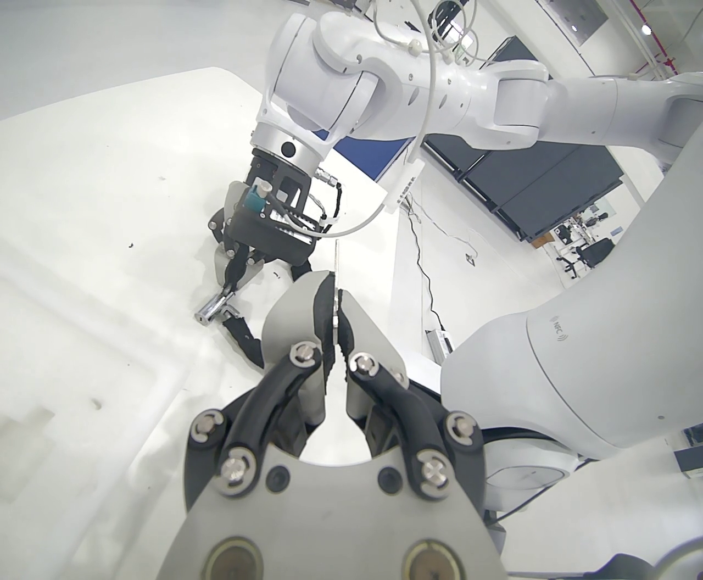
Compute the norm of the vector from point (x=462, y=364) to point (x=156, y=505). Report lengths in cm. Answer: 45.1 centimetres
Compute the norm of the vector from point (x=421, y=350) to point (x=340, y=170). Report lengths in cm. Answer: 114.6 centimetres
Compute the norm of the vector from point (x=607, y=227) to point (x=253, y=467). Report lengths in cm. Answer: 706.7 centimetres
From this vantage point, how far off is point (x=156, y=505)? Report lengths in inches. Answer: 7.5 inches
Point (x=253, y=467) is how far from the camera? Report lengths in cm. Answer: 5.8 centimetres
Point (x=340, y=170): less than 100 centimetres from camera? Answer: yes
